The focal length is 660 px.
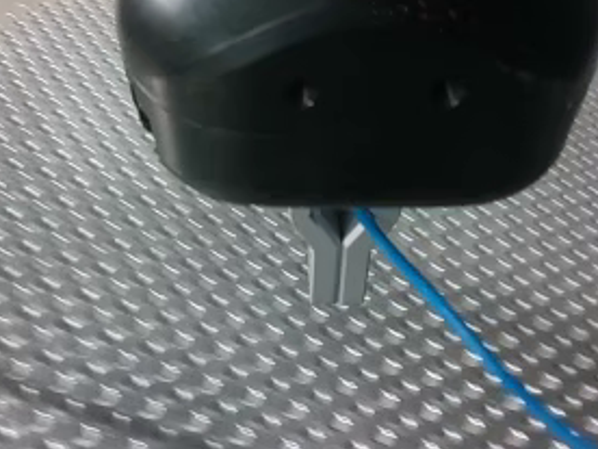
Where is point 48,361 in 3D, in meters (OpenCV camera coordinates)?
(-0.111, 0.061, 0.290)

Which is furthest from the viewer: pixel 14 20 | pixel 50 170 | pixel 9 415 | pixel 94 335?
pixel 14 20

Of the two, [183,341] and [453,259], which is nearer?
[183,341]

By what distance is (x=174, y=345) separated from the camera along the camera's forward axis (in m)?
0.308

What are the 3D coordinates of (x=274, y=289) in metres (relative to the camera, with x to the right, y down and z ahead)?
(-0.013, 0.034, 0.347)

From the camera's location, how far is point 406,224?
412mm

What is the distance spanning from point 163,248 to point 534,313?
0.209 m

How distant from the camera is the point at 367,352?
12.84 inches

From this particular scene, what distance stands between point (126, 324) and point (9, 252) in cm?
7.6

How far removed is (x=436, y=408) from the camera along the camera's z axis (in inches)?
12.17

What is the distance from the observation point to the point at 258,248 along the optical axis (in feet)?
1.220

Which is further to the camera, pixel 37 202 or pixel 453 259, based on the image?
pixel 453 259

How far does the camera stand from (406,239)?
15.79 inches

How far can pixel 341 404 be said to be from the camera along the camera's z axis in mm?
300

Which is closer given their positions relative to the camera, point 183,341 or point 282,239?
point 183,341

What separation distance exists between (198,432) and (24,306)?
10.5 cm

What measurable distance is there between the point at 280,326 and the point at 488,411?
0.108m

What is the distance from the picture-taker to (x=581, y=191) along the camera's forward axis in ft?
1.569

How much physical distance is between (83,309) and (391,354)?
152mm

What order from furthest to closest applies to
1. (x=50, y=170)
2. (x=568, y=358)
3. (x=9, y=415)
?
(x=50, y=170)
(x=568, y=358)
(x=9, y=415)

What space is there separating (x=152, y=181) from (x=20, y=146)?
83 mm

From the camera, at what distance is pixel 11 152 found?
393mm

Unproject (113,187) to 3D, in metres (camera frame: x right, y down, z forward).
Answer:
(-0.109, -0.022, 0.386)
